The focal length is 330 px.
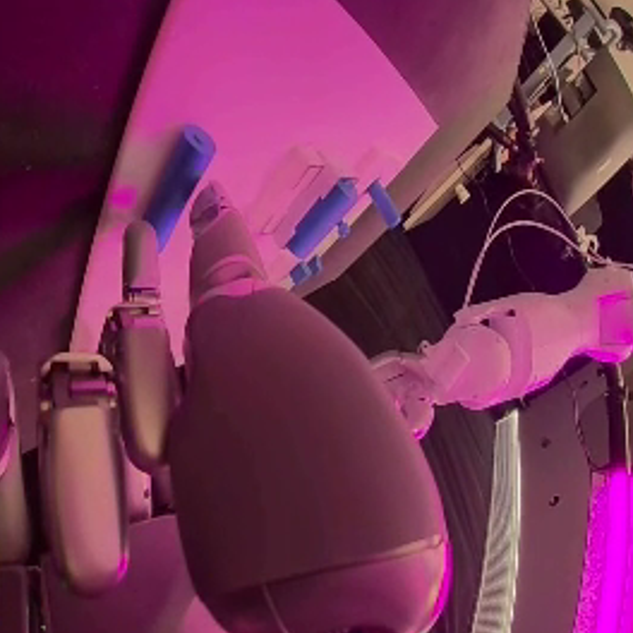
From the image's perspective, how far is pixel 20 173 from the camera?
6.7 centimetres

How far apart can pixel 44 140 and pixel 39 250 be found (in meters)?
0.047

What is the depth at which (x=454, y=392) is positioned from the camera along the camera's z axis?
41.4cm

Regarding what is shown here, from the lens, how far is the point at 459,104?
389 mm

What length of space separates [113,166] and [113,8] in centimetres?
5.1

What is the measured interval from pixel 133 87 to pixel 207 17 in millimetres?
31

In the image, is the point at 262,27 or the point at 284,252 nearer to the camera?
the point at 262,27

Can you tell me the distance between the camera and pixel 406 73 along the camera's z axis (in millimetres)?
214

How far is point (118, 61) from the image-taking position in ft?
0.237

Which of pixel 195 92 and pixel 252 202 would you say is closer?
pixel 195 92

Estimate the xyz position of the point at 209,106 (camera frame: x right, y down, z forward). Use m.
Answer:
(-0.038, -0.067, 0.112)

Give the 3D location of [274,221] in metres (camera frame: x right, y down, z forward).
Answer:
(-0.027, -0.052, 0.218)

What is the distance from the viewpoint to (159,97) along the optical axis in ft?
0.296

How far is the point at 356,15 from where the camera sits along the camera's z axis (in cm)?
13.2

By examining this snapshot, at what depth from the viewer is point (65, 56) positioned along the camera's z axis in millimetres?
57

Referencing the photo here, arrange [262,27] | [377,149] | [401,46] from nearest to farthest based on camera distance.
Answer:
[262,27]
[401,46]
[377,149]

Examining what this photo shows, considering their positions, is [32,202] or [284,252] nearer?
[32,202]

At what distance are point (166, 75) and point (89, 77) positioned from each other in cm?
2.6

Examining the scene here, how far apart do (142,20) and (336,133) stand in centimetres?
15.7

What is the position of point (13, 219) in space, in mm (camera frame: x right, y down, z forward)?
(-103, -29, 75)

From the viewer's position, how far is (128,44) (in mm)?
71

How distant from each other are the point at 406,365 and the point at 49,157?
43.5 cm

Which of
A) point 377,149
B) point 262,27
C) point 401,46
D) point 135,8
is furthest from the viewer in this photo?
point 377,149
